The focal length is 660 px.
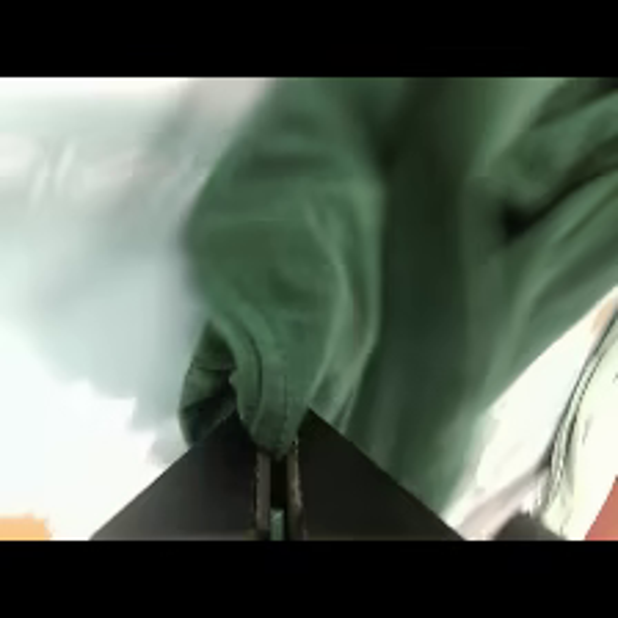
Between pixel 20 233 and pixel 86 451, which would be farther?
pixel 86 451

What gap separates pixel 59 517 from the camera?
0.713 ft

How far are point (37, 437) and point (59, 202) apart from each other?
0.073 m

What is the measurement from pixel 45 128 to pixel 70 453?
10.4 cm

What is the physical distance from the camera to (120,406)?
0.216 m

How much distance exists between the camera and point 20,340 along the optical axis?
17.6 centimetres

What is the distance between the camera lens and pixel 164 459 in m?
0.243

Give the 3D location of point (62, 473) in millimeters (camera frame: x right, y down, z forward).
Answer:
(-71, 49, 209)

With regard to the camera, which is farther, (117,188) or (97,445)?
(97,445)

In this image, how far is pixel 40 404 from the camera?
0.626 ft

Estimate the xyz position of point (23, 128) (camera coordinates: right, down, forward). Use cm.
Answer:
(-5.9, -4.3, 14.8)

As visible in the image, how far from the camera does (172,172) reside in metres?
0.185

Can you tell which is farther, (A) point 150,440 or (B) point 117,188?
(A) point 150,440

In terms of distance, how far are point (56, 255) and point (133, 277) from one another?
2.8 centimetres

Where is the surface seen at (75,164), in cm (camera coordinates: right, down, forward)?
(-5.2, -3.8, 16.2)

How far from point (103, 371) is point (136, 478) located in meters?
0.053

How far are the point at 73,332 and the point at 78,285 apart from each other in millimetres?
15

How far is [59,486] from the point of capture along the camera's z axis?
21.1 centimetres

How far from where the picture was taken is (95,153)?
164 mm

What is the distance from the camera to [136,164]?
175mm
